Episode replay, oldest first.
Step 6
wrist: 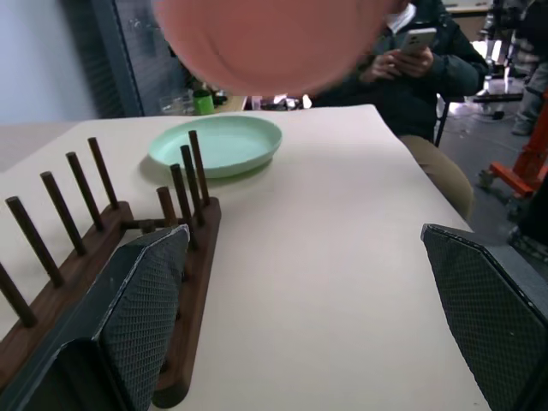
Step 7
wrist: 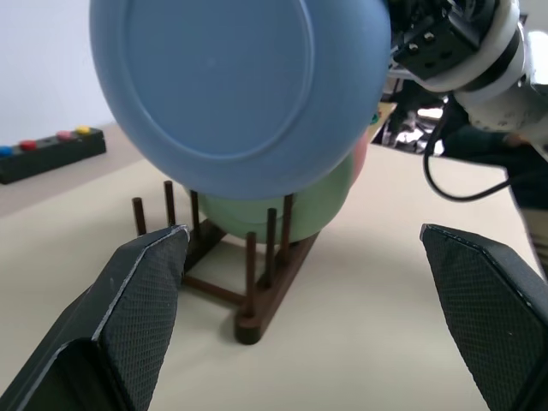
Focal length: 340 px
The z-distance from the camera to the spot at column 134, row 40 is 8 inches.
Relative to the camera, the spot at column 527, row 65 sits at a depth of 8 inches.
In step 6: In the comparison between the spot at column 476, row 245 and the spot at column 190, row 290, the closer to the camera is the spot at column 476, row 245.
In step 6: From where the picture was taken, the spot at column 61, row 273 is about 10 inches away.
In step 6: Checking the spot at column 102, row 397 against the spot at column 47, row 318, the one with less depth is the spot at column 102, row 397.
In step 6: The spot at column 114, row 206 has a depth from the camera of 14 inches.
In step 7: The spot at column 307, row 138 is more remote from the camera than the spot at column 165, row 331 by 4 inches.
